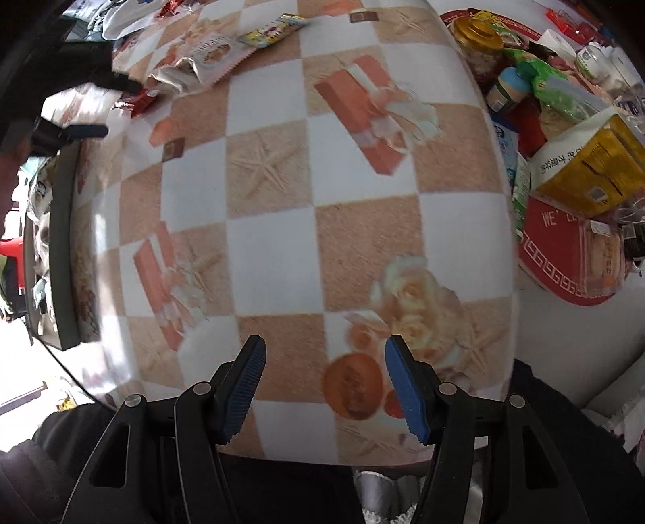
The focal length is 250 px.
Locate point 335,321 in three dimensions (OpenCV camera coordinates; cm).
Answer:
(0.8, 3.3, 17.7)

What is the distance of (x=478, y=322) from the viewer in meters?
0.163

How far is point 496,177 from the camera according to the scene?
0.499 feet

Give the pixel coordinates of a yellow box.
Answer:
(593,169)

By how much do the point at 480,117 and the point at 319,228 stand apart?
17.2 centimetres

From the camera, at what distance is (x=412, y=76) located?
0.498ft

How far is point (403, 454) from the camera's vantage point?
0.180 metres

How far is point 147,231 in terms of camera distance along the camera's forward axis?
19.4 cm

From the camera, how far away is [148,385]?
21.3 centimetres

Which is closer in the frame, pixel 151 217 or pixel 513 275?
pixel 513 275

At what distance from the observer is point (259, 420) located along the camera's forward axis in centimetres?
19.4

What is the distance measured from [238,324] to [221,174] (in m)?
0.123

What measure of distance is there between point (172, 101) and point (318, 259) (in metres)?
0.237

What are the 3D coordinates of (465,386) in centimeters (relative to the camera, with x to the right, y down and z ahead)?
(11.7, 9.2, 16.7)

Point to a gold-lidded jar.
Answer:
(479, 36)

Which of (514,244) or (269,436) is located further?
(269,436)

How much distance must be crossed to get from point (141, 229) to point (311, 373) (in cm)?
21.1

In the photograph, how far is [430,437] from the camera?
0.057 meters

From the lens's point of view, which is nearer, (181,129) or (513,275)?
(513,275)

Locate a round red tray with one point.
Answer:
[556, 258]
